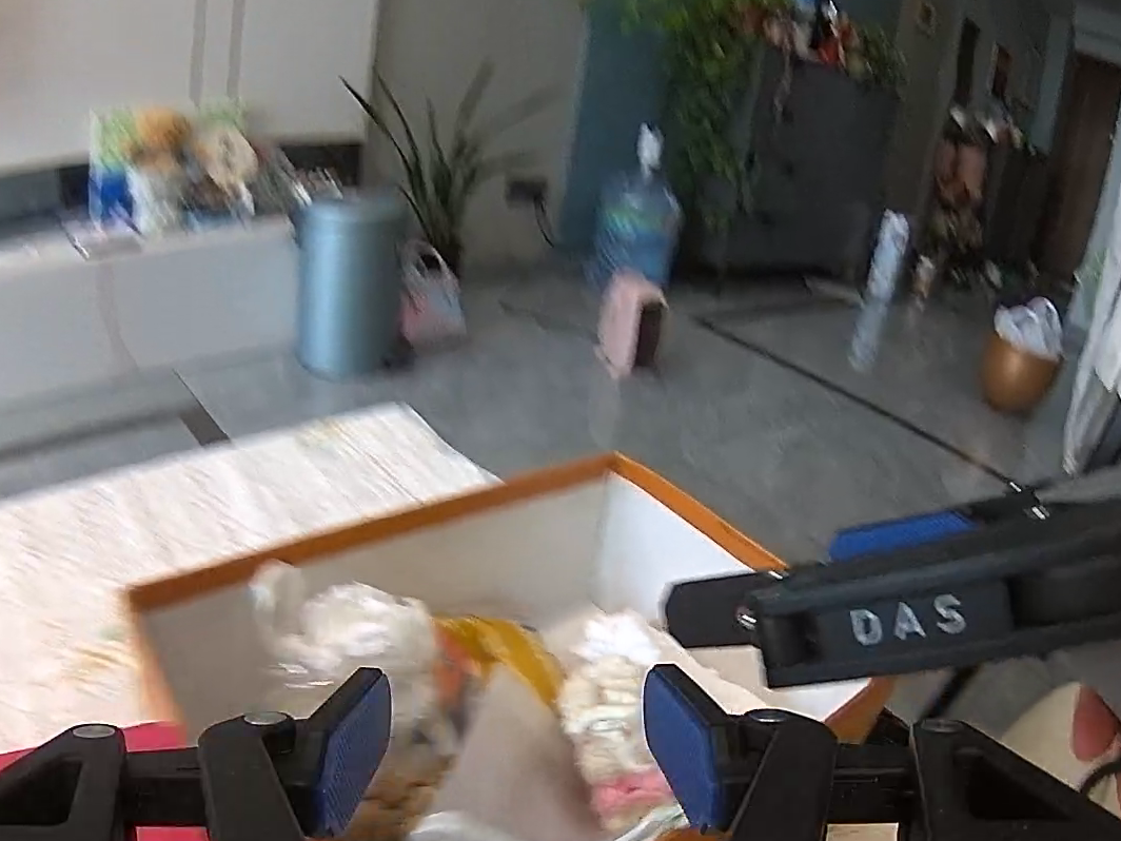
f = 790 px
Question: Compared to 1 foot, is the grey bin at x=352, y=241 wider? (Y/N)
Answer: N

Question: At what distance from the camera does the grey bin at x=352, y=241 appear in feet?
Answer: 5.2

